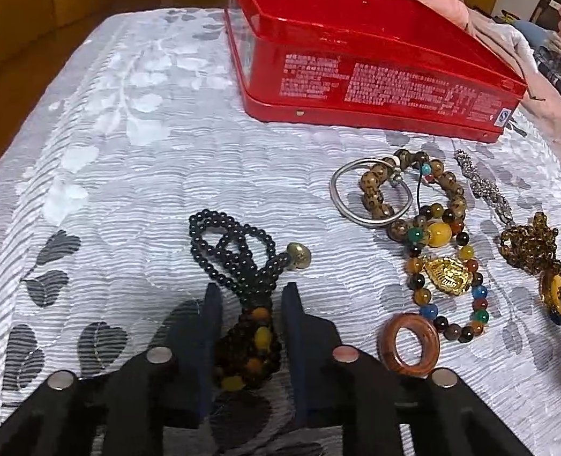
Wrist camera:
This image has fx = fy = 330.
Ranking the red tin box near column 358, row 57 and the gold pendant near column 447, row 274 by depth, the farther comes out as the red tin box.
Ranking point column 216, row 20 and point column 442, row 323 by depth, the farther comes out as point column 216, row 20.
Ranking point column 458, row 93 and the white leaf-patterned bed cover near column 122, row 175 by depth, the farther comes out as point column 458, row 93.
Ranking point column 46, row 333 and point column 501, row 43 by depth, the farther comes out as point column 501, row 43.
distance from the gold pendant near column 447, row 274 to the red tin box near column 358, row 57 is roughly 130 millimeters
